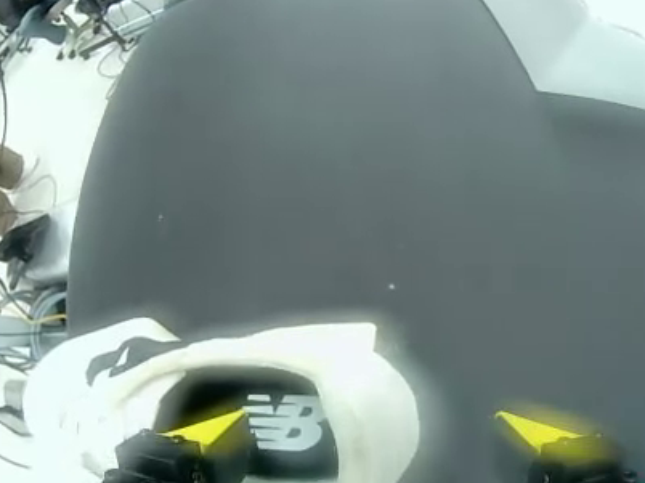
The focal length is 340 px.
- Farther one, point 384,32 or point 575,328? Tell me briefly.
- I'd go with point 384,32.
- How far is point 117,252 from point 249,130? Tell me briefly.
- Close to 5.5 inches.
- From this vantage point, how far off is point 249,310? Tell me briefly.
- It's about 8.3 inches away.
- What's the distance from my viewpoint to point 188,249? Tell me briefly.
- Somewhere near 9.0 inches.
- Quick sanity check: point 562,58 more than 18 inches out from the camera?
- no
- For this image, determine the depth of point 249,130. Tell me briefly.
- Looks like 9.7 inches.
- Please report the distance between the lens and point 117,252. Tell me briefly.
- Roughly 9.4 inches.
